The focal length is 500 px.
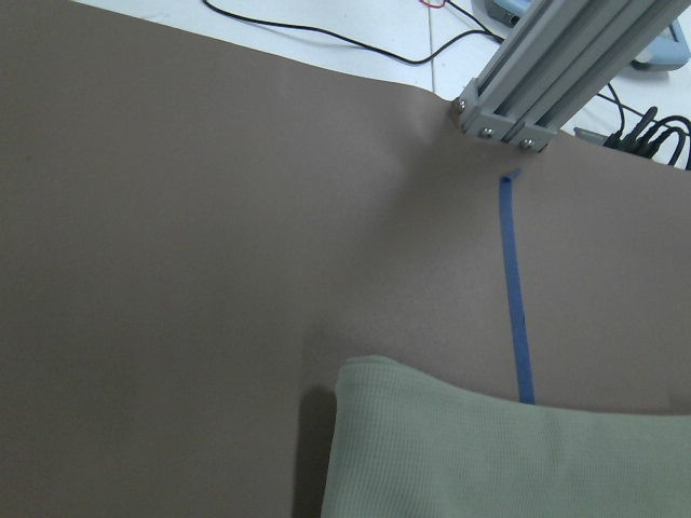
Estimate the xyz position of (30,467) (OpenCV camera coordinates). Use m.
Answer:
(-0.125, 0.082, 0.198)

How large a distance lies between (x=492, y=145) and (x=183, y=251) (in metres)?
0.226

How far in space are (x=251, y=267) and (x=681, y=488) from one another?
276mm

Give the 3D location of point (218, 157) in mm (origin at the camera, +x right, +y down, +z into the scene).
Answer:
(-72, -59, 283)

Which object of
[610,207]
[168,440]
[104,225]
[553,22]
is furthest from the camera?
[610,207]

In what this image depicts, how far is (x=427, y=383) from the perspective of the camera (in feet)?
0.780

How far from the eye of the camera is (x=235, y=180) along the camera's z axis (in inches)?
11.02

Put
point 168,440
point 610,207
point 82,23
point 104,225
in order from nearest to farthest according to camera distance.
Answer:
point 168,440 < point 104,225 < point 82,23 < point 610,207

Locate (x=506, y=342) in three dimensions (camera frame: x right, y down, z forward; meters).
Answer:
(0.093, 0.047, 0.291)

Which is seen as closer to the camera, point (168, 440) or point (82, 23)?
point (168, 440)

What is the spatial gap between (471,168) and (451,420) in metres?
0.171

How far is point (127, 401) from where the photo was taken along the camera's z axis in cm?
21.8

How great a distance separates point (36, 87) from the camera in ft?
0.871

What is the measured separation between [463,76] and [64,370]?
460 mm

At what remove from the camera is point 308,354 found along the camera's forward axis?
252 mm

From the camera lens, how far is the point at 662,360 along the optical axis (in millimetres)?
323

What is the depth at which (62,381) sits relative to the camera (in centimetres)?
21.3

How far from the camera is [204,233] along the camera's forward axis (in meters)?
0.261

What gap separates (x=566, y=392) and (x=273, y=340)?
0.172 meters

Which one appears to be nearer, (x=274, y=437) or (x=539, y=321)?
(x=274, y=437)

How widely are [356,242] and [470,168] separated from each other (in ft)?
0.351

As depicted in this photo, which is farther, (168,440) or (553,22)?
(553,22)

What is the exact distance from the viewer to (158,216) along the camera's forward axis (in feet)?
0.843
